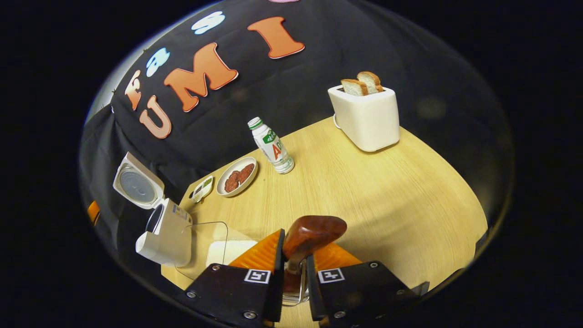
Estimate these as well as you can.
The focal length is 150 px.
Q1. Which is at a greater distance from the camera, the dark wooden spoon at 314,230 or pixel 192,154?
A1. Pixel 192,154

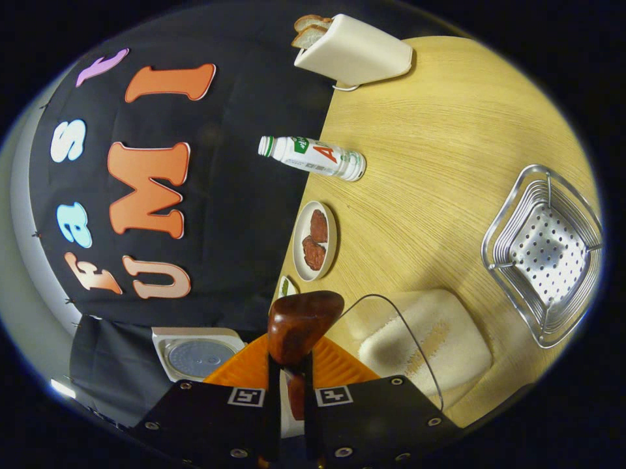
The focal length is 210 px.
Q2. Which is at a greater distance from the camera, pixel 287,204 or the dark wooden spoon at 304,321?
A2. Pixel 287,204

